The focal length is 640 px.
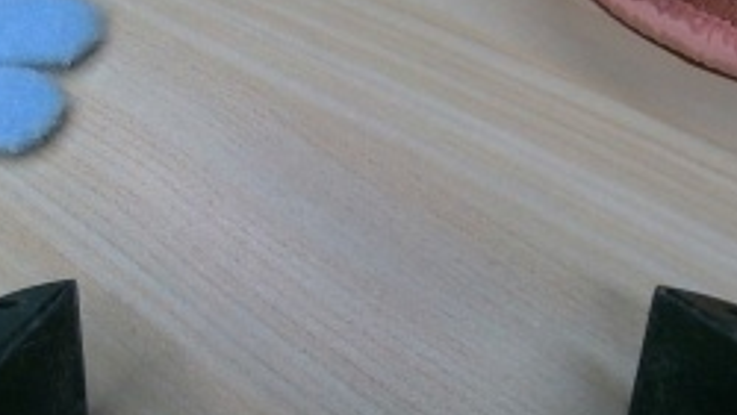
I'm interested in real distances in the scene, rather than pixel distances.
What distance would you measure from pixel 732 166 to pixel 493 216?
0.163ft

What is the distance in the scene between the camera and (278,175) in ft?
0.40

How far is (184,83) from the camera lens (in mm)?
133

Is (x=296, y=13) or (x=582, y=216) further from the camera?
(x=296, y=13)

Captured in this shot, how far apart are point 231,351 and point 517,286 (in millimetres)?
51

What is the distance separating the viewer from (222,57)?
13.8 centimetres

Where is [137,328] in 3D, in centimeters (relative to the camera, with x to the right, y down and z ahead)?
(-3.9, 2.0, 10.3)

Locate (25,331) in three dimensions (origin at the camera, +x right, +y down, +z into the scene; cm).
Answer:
(-3.7, 1.3, 6.4)

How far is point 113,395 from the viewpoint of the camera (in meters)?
0.10

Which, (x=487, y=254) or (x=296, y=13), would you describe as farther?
(x=296, y=13)

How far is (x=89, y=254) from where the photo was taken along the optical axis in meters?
0.11

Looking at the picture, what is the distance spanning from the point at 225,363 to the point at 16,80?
0.07m

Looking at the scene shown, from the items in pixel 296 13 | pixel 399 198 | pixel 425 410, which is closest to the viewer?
pixel 425 410

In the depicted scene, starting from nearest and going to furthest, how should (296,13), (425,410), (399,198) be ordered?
1. (425,410)
2. (399,198)
3. (296,13)

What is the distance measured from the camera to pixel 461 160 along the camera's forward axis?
12.9 centimetres

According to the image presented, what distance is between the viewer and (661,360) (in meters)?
0.09

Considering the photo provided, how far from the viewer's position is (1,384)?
0.192 feet

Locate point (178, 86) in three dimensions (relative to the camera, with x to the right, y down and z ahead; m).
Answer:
(-0.040, -0.025, 0.133)

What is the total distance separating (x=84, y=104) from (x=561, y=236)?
9.7cm

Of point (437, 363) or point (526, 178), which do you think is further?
point (526, 178)

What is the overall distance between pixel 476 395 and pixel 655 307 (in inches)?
1.23

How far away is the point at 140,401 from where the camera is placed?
96 millimetres

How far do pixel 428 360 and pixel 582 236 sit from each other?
0.04 metres
